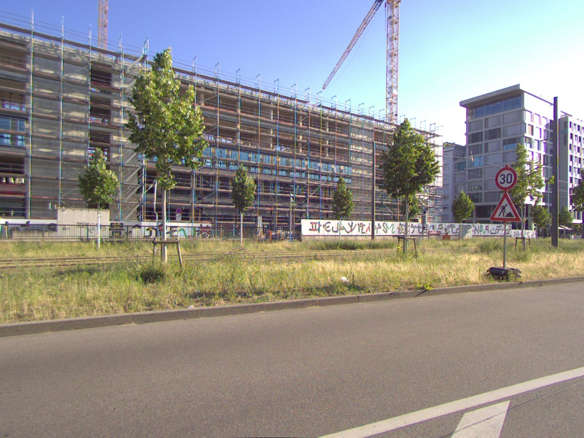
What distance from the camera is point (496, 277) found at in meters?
9.30

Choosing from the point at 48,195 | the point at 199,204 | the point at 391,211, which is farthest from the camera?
the point at 391,211

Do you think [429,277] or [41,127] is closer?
[429,277]

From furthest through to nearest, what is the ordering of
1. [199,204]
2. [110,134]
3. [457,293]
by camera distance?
[199,204] → [110,134] → [457,293]

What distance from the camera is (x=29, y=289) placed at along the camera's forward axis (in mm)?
7093

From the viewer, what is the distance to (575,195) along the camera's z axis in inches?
1084

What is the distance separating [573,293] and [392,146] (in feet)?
27.7

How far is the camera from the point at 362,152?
211 feet

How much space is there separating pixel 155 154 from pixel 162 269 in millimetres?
2853

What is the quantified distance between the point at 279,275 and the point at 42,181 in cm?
3838

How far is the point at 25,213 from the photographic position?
3576cm

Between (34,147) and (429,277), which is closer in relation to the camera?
(429,277)

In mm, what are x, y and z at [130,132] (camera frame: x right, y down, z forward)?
(-4225, -2176, 9198)

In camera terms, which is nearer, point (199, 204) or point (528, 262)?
point (528, 262)

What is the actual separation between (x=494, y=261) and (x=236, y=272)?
29.5 feet

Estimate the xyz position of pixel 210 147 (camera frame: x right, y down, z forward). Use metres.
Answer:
(-10.85, -9.21, 47.58)

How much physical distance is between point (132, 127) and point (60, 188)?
35.2m

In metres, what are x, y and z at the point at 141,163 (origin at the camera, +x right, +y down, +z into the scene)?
(-17.33, -6.09, 40.58)

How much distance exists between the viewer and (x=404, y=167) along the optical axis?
586 inches

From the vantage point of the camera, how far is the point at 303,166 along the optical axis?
55.2m

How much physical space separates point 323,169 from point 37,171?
1480 inches

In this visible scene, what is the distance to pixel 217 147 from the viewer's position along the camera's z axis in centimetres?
4617

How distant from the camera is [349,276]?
8.37 m
